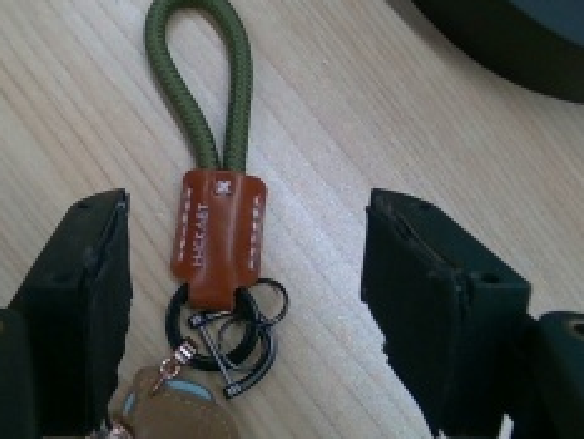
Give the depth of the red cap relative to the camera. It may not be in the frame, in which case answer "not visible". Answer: not visible
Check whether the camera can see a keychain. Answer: yes
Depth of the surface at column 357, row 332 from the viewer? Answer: around 0.171 meters
